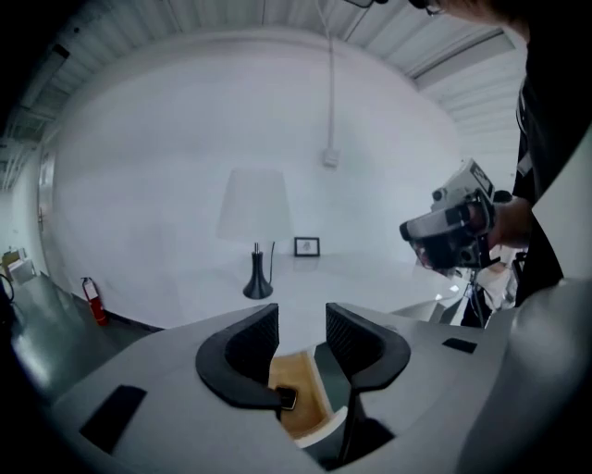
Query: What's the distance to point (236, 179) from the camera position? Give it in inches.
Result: Somewhere near 12.0 inches.
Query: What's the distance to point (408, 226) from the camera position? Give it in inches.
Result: Somewhere near 5.9 inches.
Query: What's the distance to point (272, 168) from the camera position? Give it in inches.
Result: Somewhere near 28.2 inches.
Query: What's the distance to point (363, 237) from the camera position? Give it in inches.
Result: Somewhere near 36.1 inches.
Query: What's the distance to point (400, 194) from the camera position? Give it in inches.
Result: Somewhere near 36.2 inches.
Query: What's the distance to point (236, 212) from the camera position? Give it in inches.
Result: Somewhere near 11.8 inches.
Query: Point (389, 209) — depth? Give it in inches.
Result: Somewhere near 36.3 inches.
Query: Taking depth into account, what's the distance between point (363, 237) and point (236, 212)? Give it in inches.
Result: Best guess: 33.7 inches.
